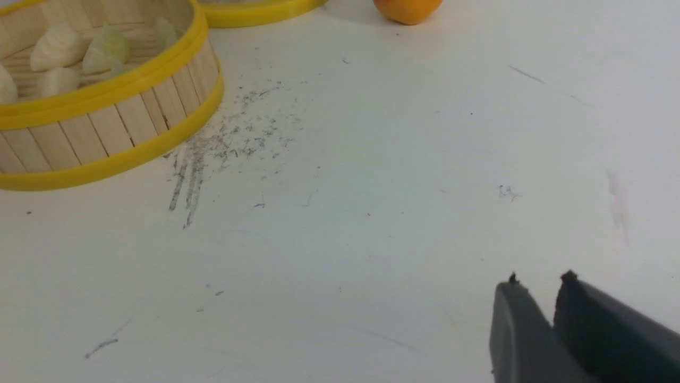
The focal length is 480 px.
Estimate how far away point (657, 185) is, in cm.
30.4
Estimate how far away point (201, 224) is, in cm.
30.9
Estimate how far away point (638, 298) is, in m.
0.247
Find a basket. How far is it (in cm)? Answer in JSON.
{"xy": [106, 133], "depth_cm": 33.2}
